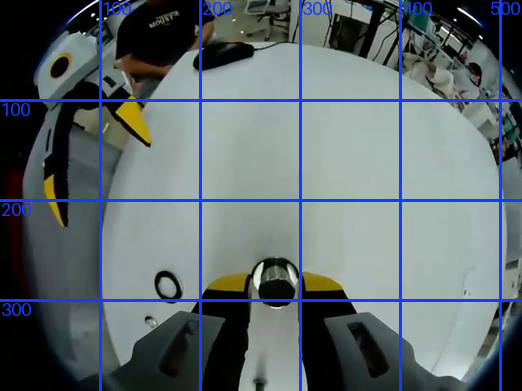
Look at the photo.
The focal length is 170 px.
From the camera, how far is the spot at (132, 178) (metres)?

0.172

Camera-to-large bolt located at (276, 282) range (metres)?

0.081

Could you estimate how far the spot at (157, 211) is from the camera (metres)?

0.159

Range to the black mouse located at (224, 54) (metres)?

0.206

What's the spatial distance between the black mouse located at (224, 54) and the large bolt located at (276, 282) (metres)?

0.318

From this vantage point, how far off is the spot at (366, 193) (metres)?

0.157

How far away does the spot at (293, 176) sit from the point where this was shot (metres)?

0.164

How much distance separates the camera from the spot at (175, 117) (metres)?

0.194

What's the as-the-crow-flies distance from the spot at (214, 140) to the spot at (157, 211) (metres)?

0.100

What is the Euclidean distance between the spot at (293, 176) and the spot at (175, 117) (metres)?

0.180

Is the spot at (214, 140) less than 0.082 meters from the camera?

No.

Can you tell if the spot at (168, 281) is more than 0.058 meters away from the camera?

Yes.

